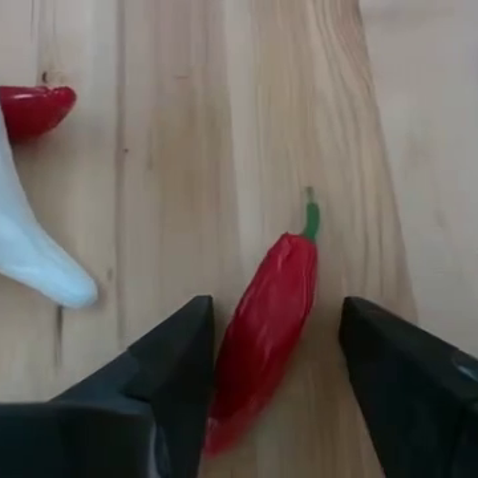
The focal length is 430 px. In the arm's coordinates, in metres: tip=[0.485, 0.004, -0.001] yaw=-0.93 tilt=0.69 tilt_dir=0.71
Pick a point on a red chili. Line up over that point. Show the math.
Red chili: pixel (268, 319)
Spot straight below the gripper: (278, 318)
Error right in the picture: about -0.003 m
Error up in the picture: about -0.002 m
Picture right, in the arm's axes = (cos(yaw), sin(yaw)) = (cos(-0.93), sin(-0.93)) = (0.598, -0.802)
Picture up, in the arm's axes = (-sin(yaw), cos(yaw)) = (0.802, 0.598)
Move = error right * picture right + error up * picture up = -0.003 * (0.598, -0.802) + (-0.002) * (0.802, 0.598) = (-0.003, 0.001) m
Target = tip + move = (0.485, 0.004) + (-0.003, 0.001) = (0.482, 0.005) m
Distance to move = sqrt((-0.003)^2 + 0.001^2) = 0.003 m
Already lined up (within 0.02 m)? 0.003 < 0.02, so yes
